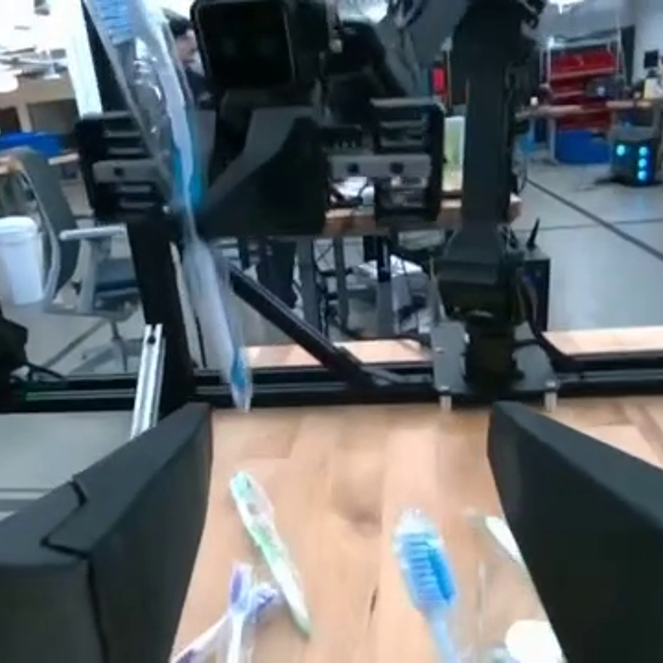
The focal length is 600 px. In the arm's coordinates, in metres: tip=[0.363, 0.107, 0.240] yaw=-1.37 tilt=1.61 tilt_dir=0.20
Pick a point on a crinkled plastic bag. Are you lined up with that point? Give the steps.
Crinkled plastic bag: at (162, 109)
Spot straight below the gripper: below the picture
Offset right in the picture ≈ -0.055 m
Offset up in the picture ≈ 0.139 m
Picture right, in the arm's axes = (cos(yaw), sin(yaw)) = (cos(-1.37), sin(-1.37)) = (0.199, -0.980)
Picture up, in the arm's axes = (-sin(yaw), cos(yaw)) = (0.980, 0.199)
Move = offset right × picture right + offset up × picture up = -0.055 × (0.199, -0.980) + 0.139 × (0.980, 0.199) = (0.125, 0.082) m
Goal = tip + move = (0.363, 0.107) + (0.125, 0.082) = (0.488, 0.189) m
Length of the move = √(0.125² + 0.082²) = 0.149 m
Lined up (within 0.02 m)? 0.149 ≥ 0.02, so no
